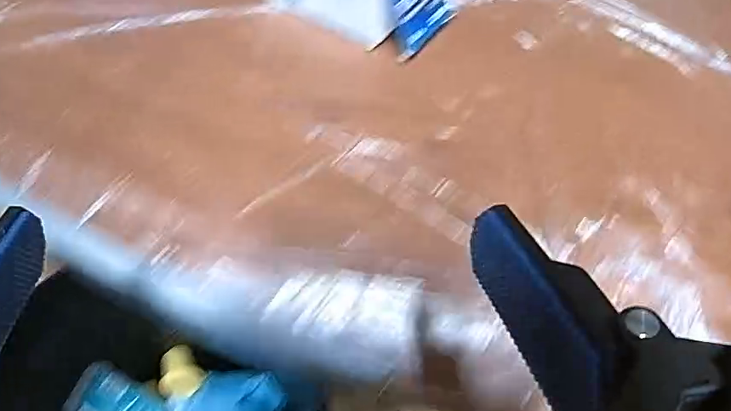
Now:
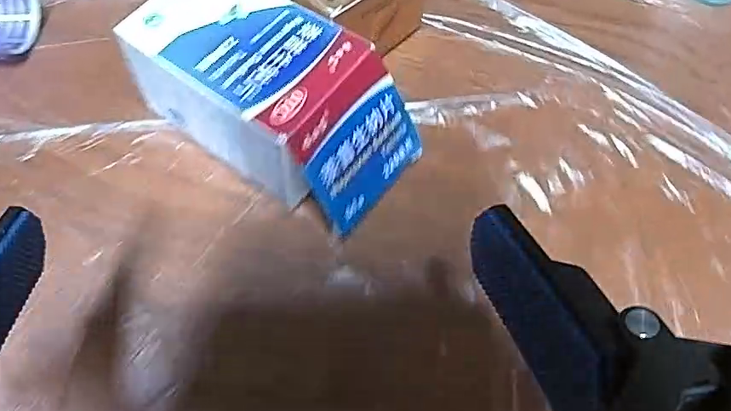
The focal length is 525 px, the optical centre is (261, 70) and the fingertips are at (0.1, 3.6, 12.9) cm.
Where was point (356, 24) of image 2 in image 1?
out of view
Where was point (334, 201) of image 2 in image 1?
[405, 27]
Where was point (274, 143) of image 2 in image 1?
out of view
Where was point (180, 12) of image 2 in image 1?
out of view
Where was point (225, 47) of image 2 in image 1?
out of view
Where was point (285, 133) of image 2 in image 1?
out of view
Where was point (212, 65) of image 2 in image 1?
out of view
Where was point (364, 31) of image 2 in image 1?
out of view
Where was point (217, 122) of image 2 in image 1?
out of view
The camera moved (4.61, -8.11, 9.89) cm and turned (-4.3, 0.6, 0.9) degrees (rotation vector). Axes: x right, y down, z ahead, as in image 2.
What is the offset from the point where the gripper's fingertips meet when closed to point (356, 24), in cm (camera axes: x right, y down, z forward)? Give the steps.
In image 1: out of view, so can't triangulate
Estimated depth ≈ 18.1 cm
Right of the camera = (x - centre x) * depth / focal length = (356 - 261) * 18.1 / 525 = 3.3 cm
Down from the camera = (y - centre y) * depth / focal length = (24 - 70) * 18.1 / 525 = -1.6 cm
From the fingertips = (right, down, depth) - fingertips = (3.3, -1.6, 18.1) - (0.1, 3.6, 12.9) = (3.2, -5.2, 5.2) cm
Would closing now pinch that exact spot? no
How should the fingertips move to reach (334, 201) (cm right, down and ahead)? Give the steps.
In image 1: (405, 27)
Lens distortion: small
Without the rotation = (405, 27) rotated by (4.3, -0.6, -0.9) degrees = (399, -15)
Parallax in y = -15 - 201 = -216 px
Pixels from centre = -15 - 70 = -85 px
Depth = (focal length * move down - pixels from centre * move ahead) / parallax = (525 * (-8.11) - (-85) * 9.89) / (-216) = (-4257.75 - (-840.65)) / (-216) = -3417.1 / (-216) = 15.8 cm
Right of the camera = (x - centre x) * depth / focal length = (334 - 261) * 15.8 / 525 = 2.2 cm
Down from the camera = (y - centre y) * depth / focal length = (201 - 70) * 15.8 / 525 = 3.9 cm
From the fingertips = (right, down, depth) - fingertips = (2.2, 3.9, 15.8) - (0.1, 3.6, 12.9) = (2.1, 0.3, 2.9) cm
Would closing now pinch that exact spot? no
